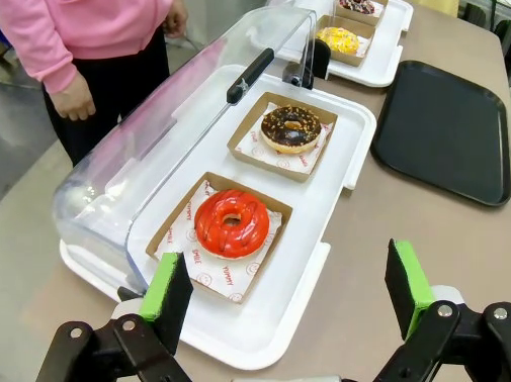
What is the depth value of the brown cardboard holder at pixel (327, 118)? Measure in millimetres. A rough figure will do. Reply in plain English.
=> Its depth is about 602 mm.
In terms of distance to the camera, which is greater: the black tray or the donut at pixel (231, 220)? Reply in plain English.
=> The black tray, by depth.
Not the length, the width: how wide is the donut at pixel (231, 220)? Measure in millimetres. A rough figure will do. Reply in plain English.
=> About 91 mm across.
